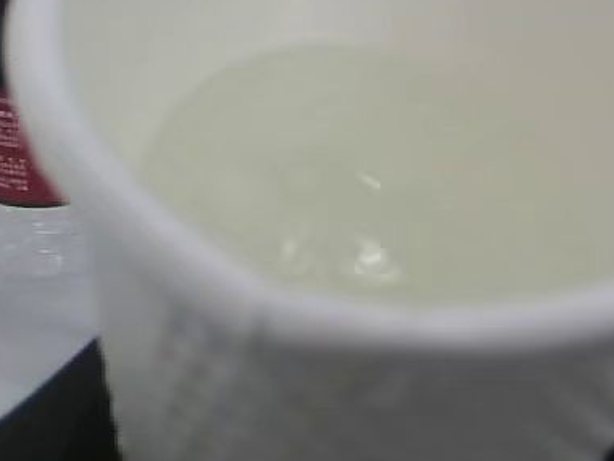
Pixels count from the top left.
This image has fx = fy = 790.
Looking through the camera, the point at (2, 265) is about 27.2 cm away.
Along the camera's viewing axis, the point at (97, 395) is 9.7 cm out.
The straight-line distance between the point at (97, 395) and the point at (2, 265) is 19.2 cm.
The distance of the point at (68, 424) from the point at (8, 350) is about 17.7 cm.
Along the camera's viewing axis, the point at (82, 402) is 9.5 cm out.
